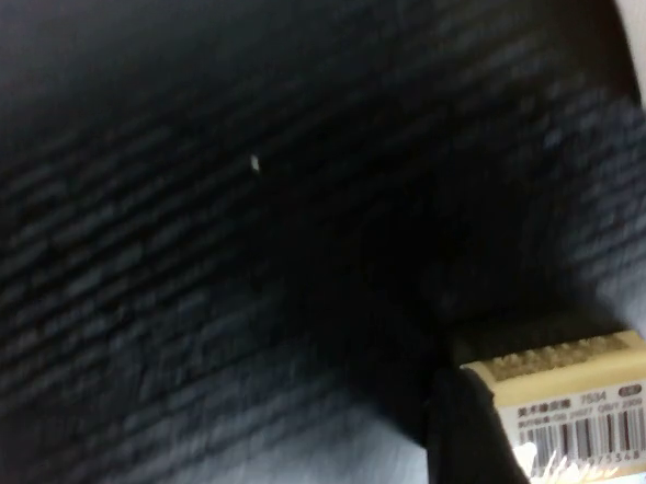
Q: Along the viewing direction, how far away is the eraser? No need to be exact.
A: approximately 11 cm
